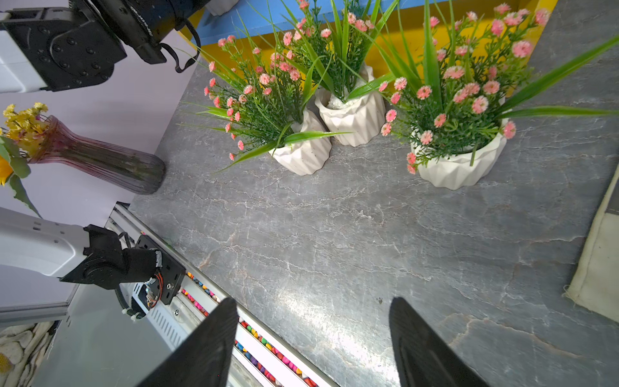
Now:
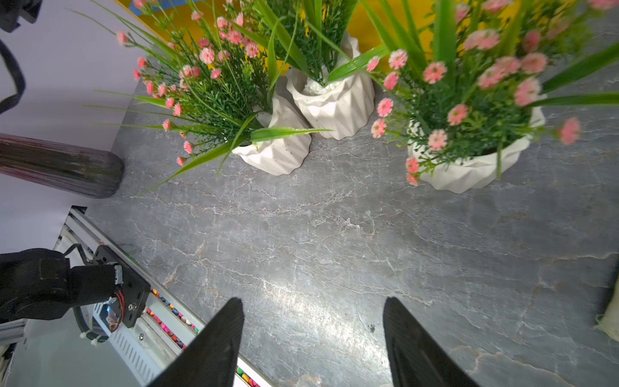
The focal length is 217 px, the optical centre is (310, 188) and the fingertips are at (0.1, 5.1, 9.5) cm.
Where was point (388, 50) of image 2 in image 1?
[394, 76]
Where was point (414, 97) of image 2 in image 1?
[414, 110]
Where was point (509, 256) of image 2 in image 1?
[495, 240]
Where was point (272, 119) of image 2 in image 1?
[303, 127]
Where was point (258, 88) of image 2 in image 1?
[294, 103]
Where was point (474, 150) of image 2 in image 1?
[457, 148]
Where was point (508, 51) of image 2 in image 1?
[471, 80]
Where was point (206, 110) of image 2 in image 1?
[256, 118]
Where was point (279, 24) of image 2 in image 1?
[318, 59]
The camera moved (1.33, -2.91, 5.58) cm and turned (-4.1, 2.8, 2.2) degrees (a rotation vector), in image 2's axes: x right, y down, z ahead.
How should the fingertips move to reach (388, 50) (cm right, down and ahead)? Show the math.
Same point in image 1: (394, 76)
Lens distortion: small
Corrected for the turn = (394, 76) rotated by (4.1, -2.8, -2.2) degrees = (380, 55)
Parallax in x = 380 − 388 = -8 px, too small to triangulate
Depth by eye ≈ 15.5 cm
Right of the camera ≈ 5.5 cm
Down from the camera ≈ -9.2 cm
From the fingertips = (right, down, depth) − fingertips = (5.5, -9.2, 15.5) − (0.1, 5.1, 9.5) = (5.4, -14.3, 6.0) cm
If I closed now, would that point be between the fingertips? no
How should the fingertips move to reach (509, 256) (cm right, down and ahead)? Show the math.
Same point in image 1: (495, 240)
Lens distortion: small
Corrected for the turn = (495, 240) rotated by (4.1, -2.8, -2.2) degrees = (477, 216)
Parallax in y = 216 − 256 = -40 px
Pixels from centre = 216 − 188 = 28 px
Depth = (focal length × move down − pixels from centre × move ahead) / parallax = (217 × (-2.91) − 28 × 5.58) / (-40) = (-631.47 − 156.24) / (-40) = -787.71 / (-40) = 19.7 cm
Right of the camera ≈ 18.0 cm
Down from the camera ≈ 5.9 cm
From the fingertips = (right, down, depth) − fingertips = (18.0, 5.9, 19.7) − (0.1, 5.1, 9.5) = (17.9, 0.8, 10.2) cm
If I closed now, would that point be between the fingertips? no
